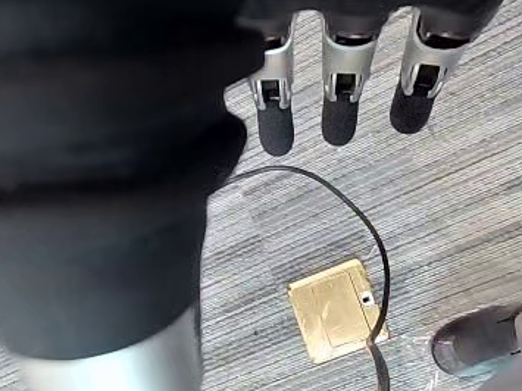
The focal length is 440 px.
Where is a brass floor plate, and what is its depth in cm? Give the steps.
Location: (334, 303)
Edge pixels: (323, 273), (351, 352)
Apparent size = sqrt((351 - 323)^2 + (352 - 273)^2) = 84 px
Real size ≈ 10.9 cm
Distance from the camera = focal length * real size / apparent size = 440 * 10.9 / 84 = 57.1 cm
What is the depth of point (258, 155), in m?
0.648
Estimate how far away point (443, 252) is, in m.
0.567
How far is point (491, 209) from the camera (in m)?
0.561
